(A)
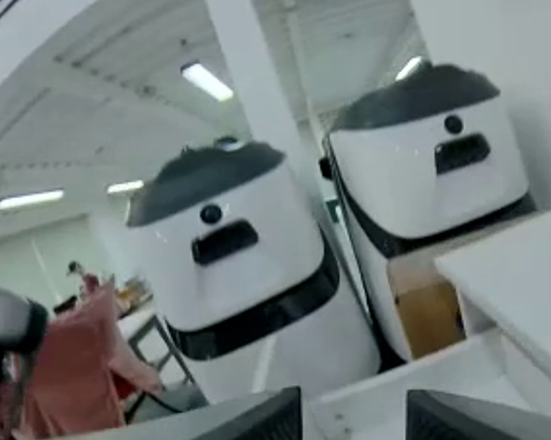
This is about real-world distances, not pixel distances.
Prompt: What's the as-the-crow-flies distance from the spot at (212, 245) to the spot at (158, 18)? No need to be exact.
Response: about 258 cm

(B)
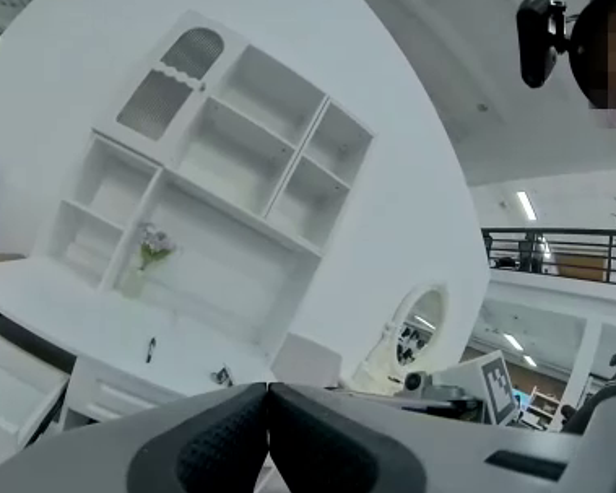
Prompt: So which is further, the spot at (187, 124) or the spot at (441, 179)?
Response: the spot at (441, 179)

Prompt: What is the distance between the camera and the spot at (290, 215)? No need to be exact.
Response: about 123 cm

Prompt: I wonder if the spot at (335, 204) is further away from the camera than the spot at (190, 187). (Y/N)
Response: Y

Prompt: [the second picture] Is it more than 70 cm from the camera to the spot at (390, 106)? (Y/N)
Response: Y

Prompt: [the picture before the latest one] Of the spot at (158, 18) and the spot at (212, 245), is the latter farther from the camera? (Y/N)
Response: N

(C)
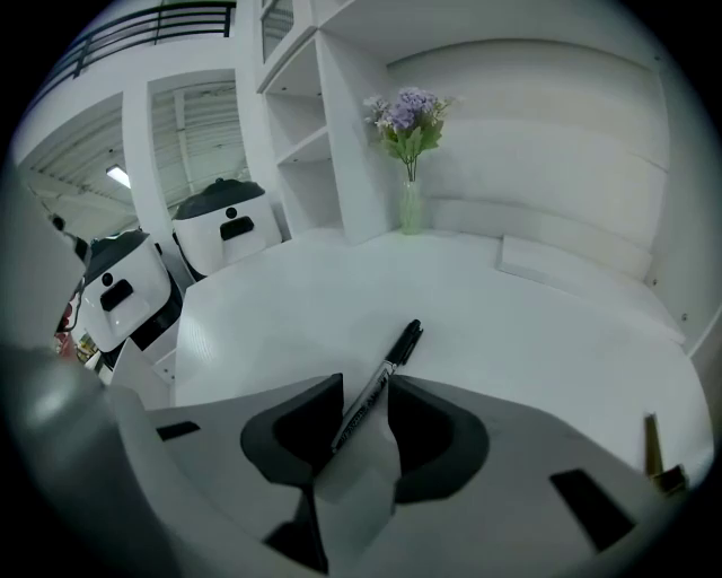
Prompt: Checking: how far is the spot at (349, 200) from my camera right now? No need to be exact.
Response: about 34 cm

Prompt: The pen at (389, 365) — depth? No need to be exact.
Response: about 12 cm

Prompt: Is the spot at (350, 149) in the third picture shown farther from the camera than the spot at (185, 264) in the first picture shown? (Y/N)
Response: N

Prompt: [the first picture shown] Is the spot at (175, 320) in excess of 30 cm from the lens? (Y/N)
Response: Y

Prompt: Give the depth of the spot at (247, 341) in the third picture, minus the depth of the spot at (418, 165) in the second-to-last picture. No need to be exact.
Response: -150 cm

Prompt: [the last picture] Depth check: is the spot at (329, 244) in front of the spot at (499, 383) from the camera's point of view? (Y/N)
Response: N

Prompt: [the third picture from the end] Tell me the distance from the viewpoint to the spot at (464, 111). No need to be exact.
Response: about 64 cm

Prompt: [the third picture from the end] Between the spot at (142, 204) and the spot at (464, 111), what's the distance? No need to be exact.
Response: about 88 cm

